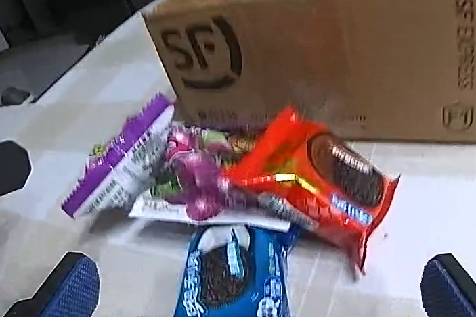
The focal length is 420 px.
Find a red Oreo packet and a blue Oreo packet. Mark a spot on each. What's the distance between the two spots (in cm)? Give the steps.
Red Oreo packet: pixel (303, 173), depth: about 19.7 cm
Blue Oreo packet: pixel (231, 310), depth: about 18.2 cm
Offset across the image: about 7.1 cm
Depth offset = 19.7 - 18.2 = 1.5 cm
Straight-line distance = sqrt(offset across the image^2 + depth offset^2) = sqrt(7.1^2 + 1.5^2) = 7.3 cm
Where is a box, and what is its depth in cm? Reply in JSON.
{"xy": [382, 60], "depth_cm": 22.9}
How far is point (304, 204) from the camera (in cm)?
19.4
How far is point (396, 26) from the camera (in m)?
0.211
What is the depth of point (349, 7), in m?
0.213
